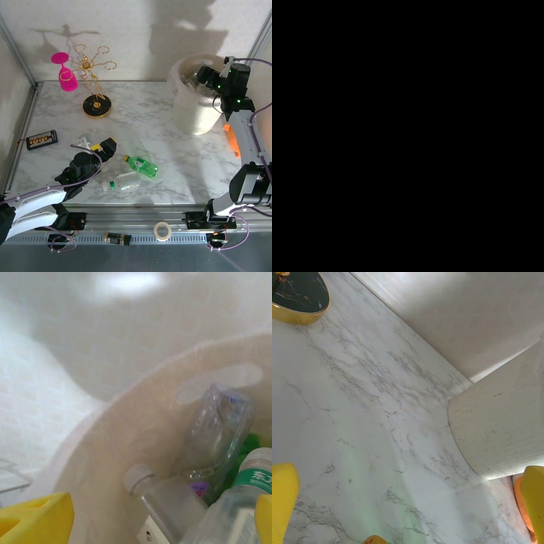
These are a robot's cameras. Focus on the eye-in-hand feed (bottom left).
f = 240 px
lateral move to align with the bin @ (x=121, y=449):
left by 4.2 centimeters
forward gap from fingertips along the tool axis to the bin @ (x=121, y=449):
12.2 centimeters
